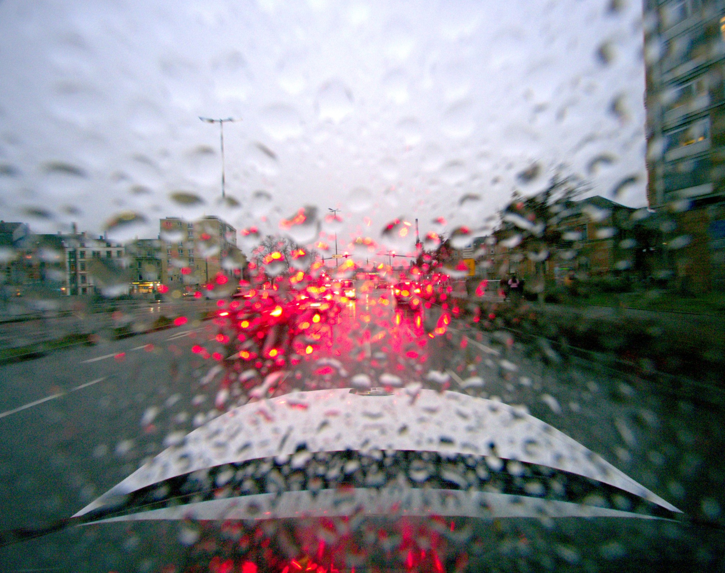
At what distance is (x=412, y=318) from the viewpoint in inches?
755

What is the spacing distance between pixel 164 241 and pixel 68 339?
88.2 meters

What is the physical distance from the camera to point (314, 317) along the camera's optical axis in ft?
46.8

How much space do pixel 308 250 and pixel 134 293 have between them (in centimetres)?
7147

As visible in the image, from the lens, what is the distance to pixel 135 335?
8787 millimetres

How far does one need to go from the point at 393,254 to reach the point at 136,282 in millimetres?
80633

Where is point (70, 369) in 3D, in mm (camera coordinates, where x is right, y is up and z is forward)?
(-5905, -1651, 5381)

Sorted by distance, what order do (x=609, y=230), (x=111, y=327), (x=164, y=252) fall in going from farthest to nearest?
1. (x=164, y=252)
2. (x=609, y=230)
3. (x=111, y=327)

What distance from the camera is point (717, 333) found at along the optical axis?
13.5ft

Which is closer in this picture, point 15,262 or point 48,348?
point 48,348

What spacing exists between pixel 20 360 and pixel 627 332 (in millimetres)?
12661

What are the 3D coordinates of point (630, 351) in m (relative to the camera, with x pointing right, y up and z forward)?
(5.00, -1.25, 5.16)

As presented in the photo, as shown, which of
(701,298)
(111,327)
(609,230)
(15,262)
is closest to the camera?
(111,327)

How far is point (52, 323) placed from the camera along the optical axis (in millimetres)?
18412

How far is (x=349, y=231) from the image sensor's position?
39020 millimetres

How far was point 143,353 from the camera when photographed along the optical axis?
20.8 feet

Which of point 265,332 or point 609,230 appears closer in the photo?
point 265,332

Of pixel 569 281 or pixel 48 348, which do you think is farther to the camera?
pixel 569 281

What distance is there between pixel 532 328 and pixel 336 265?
32.8m

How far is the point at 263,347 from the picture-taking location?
22.6 ft

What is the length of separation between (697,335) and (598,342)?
1980 mm

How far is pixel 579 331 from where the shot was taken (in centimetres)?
651

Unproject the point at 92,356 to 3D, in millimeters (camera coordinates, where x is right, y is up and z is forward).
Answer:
(-6217, -1592, 6132)
